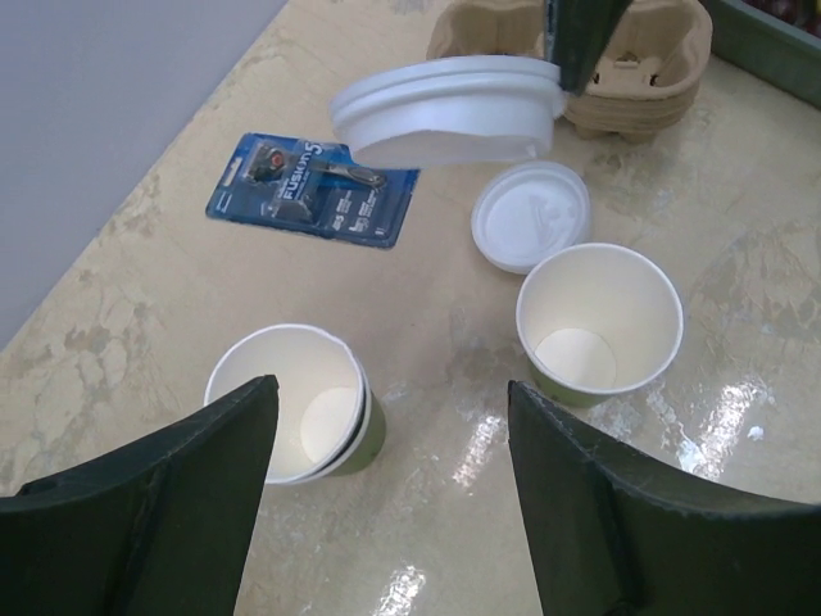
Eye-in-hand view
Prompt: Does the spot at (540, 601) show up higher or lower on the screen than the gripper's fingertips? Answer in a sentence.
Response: In the image, the spot at (540, 601) appears lower than the gripper's fingertips.

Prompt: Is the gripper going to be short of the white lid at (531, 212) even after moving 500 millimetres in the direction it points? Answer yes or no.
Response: no

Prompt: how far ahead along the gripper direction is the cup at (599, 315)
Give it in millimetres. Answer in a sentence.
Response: Ignoring sideways offset, the cup at (599, 315) is ahead of the fingertips along the approach axis by 153 millimetres.

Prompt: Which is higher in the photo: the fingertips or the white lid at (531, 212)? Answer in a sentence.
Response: The white lid at (531, 212) is higher in the photo.

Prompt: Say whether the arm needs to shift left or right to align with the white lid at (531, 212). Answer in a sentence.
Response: In the photo, the white lid at (531, 212) is found to the right of the gripper.

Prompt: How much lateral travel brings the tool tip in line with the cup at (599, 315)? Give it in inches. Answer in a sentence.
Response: The lateral shift required before the jaws line up with the cup at (599, 315) is 5.4 inches right.

